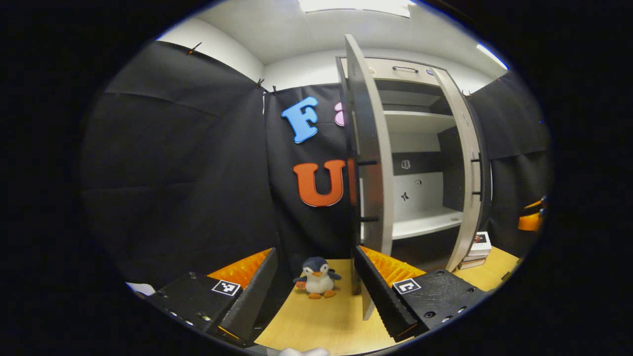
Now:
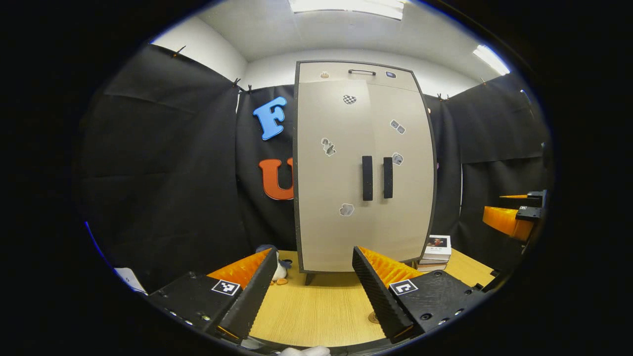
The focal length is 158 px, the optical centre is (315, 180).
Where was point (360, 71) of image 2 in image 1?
[404, 68]
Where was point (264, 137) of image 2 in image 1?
[296, 140]
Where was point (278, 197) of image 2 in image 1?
[315, 203]
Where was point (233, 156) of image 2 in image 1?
[265, 161]
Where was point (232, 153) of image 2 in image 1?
[263, 158]
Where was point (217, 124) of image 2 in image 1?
[244, 127]
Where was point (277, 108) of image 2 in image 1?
[308, 108]
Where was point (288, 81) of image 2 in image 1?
[314, 81]
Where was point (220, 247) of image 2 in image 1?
hidden
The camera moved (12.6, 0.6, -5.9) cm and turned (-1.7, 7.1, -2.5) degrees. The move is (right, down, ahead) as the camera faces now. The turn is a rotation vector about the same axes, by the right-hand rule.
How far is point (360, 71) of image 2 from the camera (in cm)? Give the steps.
Match in image 1: (404, 68)
Lens distortion: too large to triangulate
Estimated depth ≈ 46.1 cm
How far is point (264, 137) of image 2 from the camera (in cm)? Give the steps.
Match in image 1: (296, 140)
Lens distortion: too large to triangulate
Estimated depth ≈ 100.2 cm
